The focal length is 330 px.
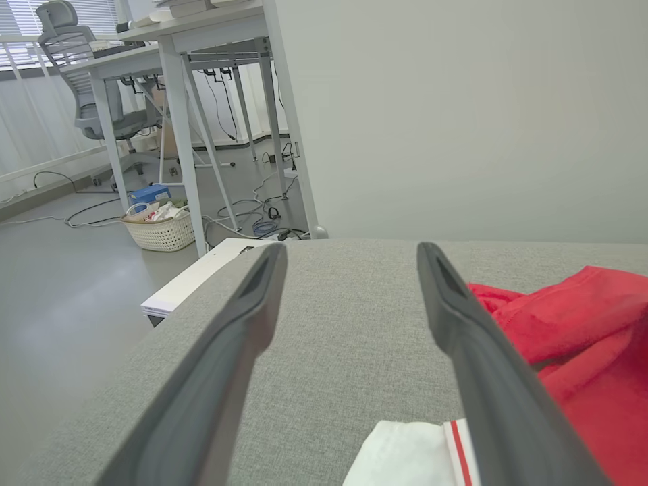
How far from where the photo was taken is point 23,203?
2.479 meters

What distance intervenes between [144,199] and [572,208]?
1.660 m

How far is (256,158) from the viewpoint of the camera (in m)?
2.672

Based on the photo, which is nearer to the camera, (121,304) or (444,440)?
(444,440)

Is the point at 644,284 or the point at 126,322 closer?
the point at 644,284

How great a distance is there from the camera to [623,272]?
0.296 metres

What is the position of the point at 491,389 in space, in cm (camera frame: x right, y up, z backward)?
(3.2, -2.8, -6.1)

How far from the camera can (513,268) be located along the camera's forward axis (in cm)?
35.7

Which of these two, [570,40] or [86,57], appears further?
[86,57]

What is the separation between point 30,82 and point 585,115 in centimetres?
327.3

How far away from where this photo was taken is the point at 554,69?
1.539 feet

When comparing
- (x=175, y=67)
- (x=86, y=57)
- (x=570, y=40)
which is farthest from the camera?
(x=86, y=57)

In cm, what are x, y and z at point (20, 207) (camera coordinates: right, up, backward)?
(-228.3, 26.7, -247.0)

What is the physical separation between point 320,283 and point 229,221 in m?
1.287

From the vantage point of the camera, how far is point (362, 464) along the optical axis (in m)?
0.209

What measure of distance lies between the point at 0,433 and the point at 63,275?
84.7 cm

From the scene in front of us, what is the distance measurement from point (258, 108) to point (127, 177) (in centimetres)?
121.5

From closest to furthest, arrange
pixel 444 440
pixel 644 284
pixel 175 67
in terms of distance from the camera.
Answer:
pixel 444 440 → pixel 644 284 → pixel 175 67

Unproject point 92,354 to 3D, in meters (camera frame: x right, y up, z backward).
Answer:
(-0.683, -0.328, -0.984)

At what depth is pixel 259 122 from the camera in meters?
2.875

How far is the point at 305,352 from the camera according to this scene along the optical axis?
30.5 centimetres

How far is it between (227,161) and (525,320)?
9.021 feet

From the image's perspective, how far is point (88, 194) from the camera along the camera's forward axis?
2710 millimetres
